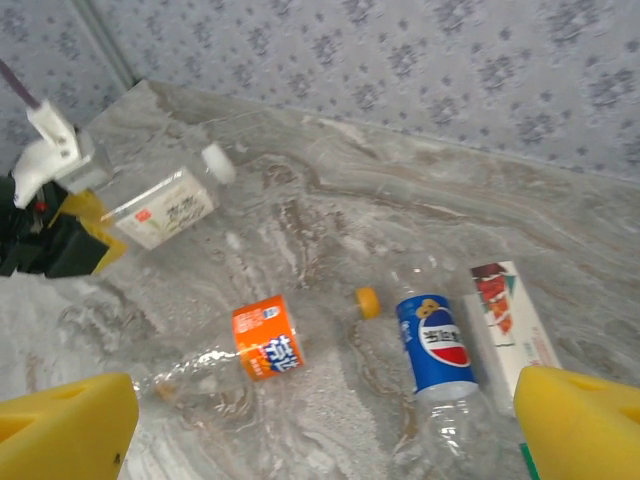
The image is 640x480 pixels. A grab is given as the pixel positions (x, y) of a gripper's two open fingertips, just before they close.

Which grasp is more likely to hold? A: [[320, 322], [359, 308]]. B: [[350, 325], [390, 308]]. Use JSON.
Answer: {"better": "B", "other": "finger_hits_object"}

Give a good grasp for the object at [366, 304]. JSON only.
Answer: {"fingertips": [[348, 318], [387, 305]]}

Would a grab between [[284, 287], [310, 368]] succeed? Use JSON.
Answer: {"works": false, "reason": "off_balance"}

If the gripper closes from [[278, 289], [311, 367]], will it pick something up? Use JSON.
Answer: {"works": false, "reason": "slips"}

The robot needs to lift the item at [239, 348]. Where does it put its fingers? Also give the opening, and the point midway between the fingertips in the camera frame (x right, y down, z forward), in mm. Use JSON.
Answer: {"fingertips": [[222, 385], [225, 310]], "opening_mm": 74, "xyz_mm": [-92, 100, 367]}

